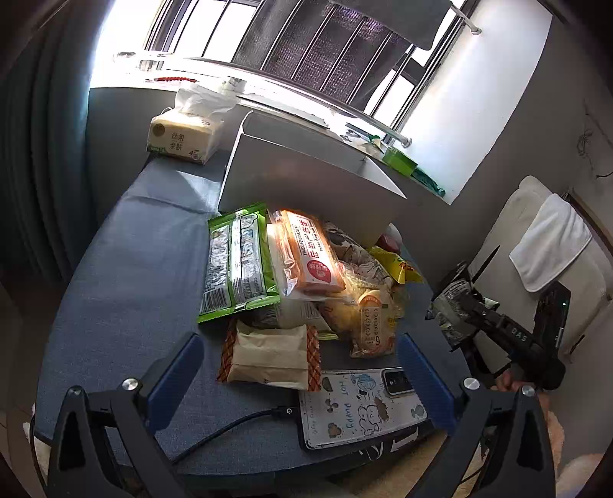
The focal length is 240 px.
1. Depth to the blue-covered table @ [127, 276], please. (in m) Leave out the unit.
0.186
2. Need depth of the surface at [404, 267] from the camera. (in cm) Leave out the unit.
33.7
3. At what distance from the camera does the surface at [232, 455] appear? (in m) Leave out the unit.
0.127
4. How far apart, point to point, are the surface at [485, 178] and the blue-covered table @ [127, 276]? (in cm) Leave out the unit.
101.5
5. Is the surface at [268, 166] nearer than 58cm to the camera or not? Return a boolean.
True
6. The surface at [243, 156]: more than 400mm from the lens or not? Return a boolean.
False
